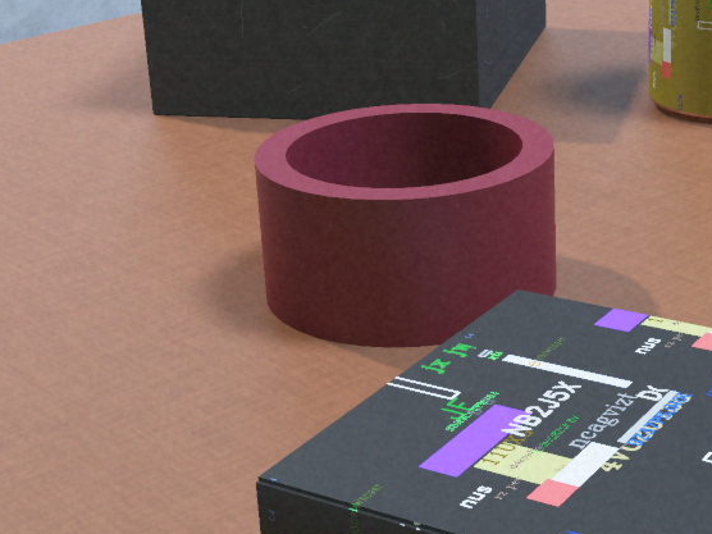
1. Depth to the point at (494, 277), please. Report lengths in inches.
Approximately 21 in
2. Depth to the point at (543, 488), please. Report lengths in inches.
Approximately 15 in
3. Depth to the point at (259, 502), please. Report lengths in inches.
Approximately 15 in
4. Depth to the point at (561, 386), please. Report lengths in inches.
Approximately 16 in
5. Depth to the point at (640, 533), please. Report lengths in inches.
Approximately 14 in
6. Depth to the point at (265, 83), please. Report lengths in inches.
Approximately 29 in
